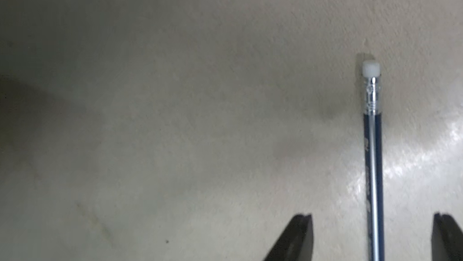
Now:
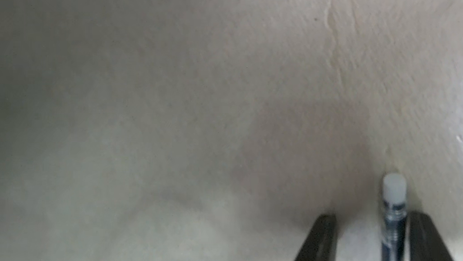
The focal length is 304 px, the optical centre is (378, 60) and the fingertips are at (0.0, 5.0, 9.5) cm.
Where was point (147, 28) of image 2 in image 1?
out of view
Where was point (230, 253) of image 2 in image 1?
[246, 136]
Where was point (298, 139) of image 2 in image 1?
[298, 36]
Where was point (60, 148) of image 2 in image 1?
[116, 53]
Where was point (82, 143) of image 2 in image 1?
[133, 48]
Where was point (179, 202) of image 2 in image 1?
[207, 94]
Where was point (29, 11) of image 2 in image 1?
out of view
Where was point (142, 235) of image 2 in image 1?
[177, 125]
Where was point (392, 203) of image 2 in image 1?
[370, 77]
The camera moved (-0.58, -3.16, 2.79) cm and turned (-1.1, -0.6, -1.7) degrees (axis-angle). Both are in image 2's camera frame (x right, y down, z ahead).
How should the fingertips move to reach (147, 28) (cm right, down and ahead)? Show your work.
Match in image 1: out of view, so can't triangulate
Estimated depth ≈ 7.8 cm
Right of the camera = (x - centre x) * depth / focal length = (147 - 378) * 7.8 / 304 = -5.9 cm
Down from the camera = (y - centre y) * depth / focal length = (28 - 60) * 7.8 / 304 = -0.8 cm
From the fingertips = (right, down, depth) - fingertips = (-5.9, -0.8, 7.8) - (0.0, 5.0, 9.5) = (-5.9, -5.8, -1.7) cm
If I closed now, would that point be between the fingertips? no
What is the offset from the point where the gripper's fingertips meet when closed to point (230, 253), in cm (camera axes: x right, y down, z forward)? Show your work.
Match in image 1: (246, 136)
Lens distortion: small
Corrected for the turn = (246, 136) rotated by (1.1, 0.6, 1.7) degrees = (248, 126)
Disparity in y = 126 - 253 = -127 px
Pixels from centre = 126 - 60 = 66 px
Depth = (focal length * move down - pixels from centre * move ahead) / disparity = (304 * (-3.16) - 66 * 2.79) / (-127) = (-960.64 - 184.14) / (-127) = -1144.78 / (-127) = 9.0 cm
Right of the camera ≈ -4.4 cm
Down from the camera ≈ 5.3 cm
From the fingertips = (right, down, depth) - fingertips = (-4.4, 5.3, 9.0) - (0.0, 5.0, 9.5) = (-4.4, 0.3, -0.5) cm
If I closed now, would that point be between the fingertips? maybe
